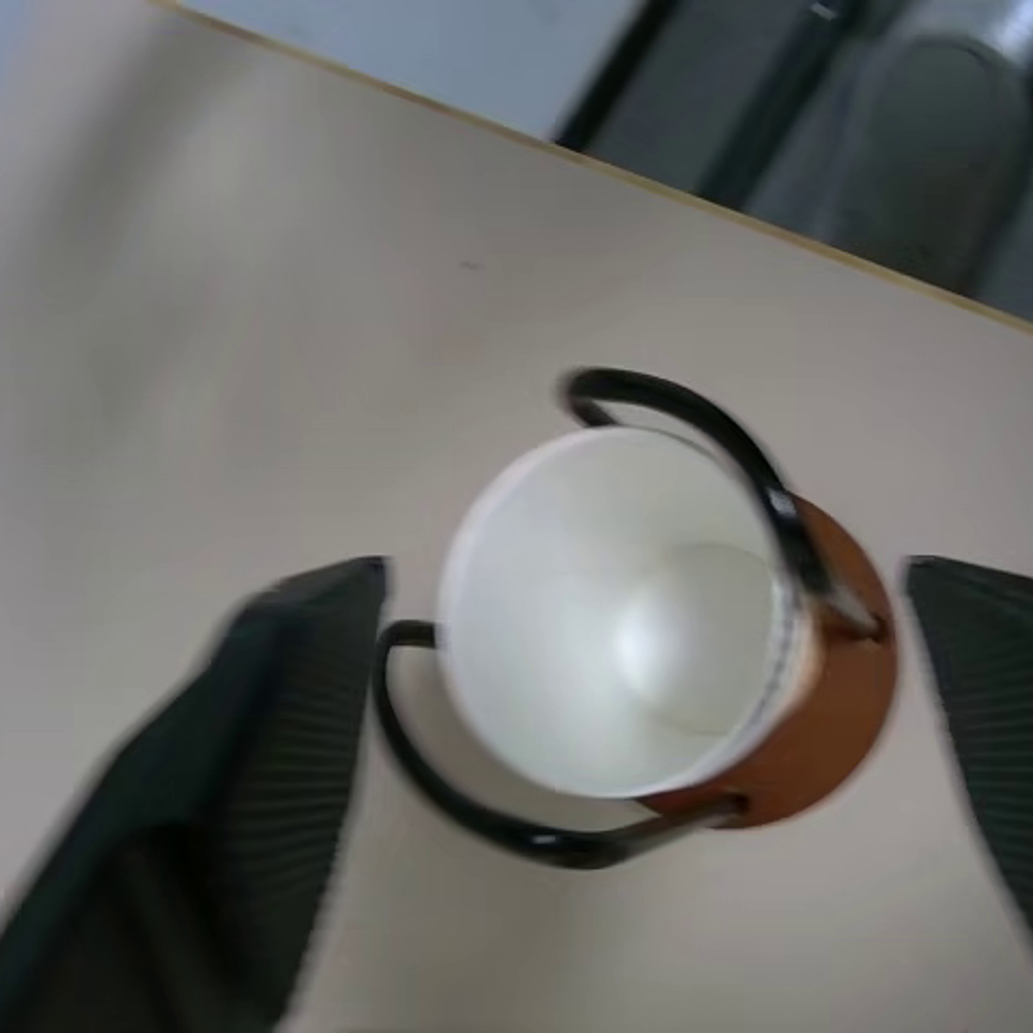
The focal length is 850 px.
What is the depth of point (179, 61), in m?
0.41
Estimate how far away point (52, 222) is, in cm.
42.8
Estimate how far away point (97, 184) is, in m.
0.42
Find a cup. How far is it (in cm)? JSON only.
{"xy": [638, 586], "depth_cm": 24.7}
